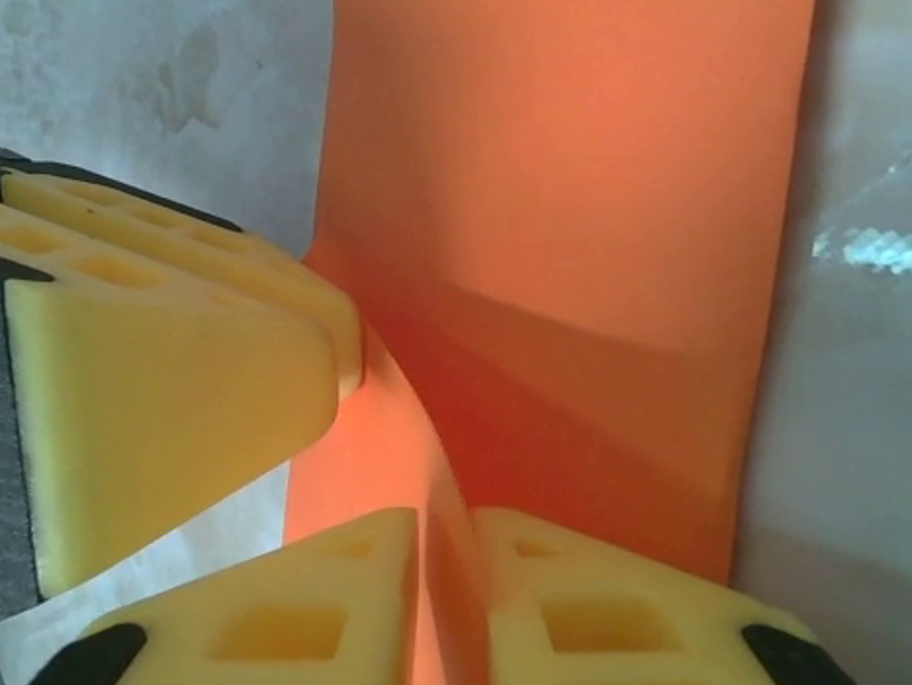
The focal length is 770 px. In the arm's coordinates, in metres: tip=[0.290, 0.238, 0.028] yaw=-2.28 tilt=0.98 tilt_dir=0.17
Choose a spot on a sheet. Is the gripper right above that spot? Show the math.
Sheet: at (601, 69)
Where the gripper would land: (448, 543)
Error right in the image ≈ 0.018 m
Error up in the image ≈ 0.056 m
Image right, in the arm's axes = (cos(yaw), sin(yaw)) = (cos(-2.28), sin(-2.28)) = (-0.651, -0.759)
Image up, in the arm's axes = (-sin(yaw), cos(yaw)) = (0.759, -0.651)
Move = error right · image right + error up · image up = 0.018 · (-0.651, -0.759) + 0.056 · (0.759, -0.651) = (0.031, -0.050) m
Target = tip + move = (0.290, 0.238) + (0.031, -0.050) = (0.321, 0.188) m
Length of the move = √(0.031² + (-0.050)²) = 0.059 m
Lined up (within 0.02 m)? 0.059 ≥ 0.02, so no
